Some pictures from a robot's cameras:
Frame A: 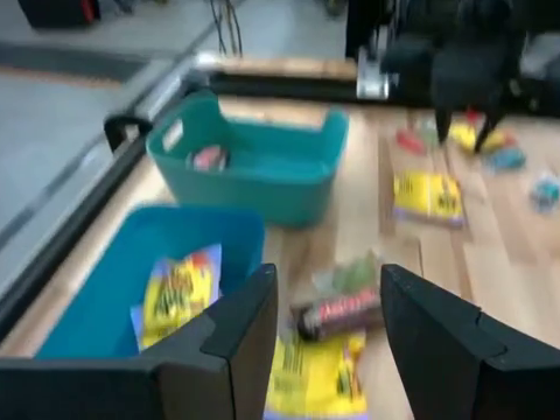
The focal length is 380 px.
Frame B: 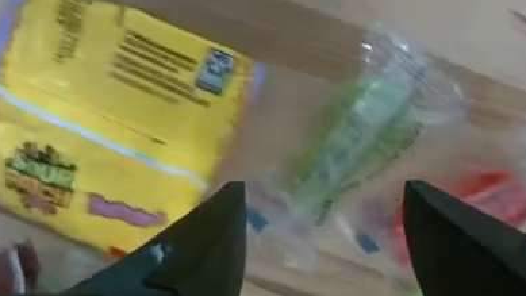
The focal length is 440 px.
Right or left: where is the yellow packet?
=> left
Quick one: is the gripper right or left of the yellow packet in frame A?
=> left
